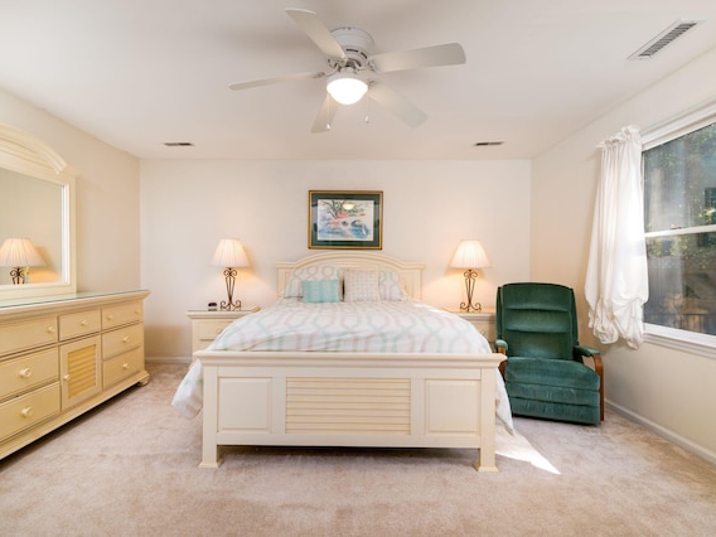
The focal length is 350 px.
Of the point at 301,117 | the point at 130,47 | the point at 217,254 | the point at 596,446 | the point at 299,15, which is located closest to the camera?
the point at 299,15

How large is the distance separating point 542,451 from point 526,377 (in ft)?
1.87

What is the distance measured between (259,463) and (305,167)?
10.6 feet

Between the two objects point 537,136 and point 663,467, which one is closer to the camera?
point 663,467

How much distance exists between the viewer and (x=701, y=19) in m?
1.88

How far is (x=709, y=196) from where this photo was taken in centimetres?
232

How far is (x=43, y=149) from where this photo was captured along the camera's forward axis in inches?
107

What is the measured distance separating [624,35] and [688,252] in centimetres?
149

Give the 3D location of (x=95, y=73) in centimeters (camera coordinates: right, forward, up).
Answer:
(-175, 228, 129)

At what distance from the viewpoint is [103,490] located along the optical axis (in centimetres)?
180

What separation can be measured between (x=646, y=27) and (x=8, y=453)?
168 inches

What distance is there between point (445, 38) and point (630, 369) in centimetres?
277

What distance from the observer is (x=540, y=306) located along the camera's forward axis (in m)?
3.15

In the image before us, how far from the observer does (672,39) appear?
2.04 m

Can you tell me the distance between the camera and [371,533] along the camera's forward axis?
155cm

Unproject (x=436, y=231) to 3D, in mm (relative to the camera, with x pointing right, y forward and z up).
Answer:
(954, 4335, 453)

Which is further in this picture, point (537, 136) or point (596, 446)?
point (537, 136)

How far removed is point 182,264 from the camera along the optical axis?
4235 mm

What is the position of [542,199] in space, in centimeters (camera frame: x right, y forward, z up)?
(209, 408, 78)

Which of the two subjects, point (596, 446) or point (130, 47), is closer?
point (130, 47)

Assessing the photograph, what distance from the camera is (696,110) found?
7.50ft

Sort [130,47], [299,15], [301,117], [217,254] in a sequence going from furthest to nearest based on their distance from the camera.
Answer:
[217,254]
[301,117]
[130,47]
[299,15]

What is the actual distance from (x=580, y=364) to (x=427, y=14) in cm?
259
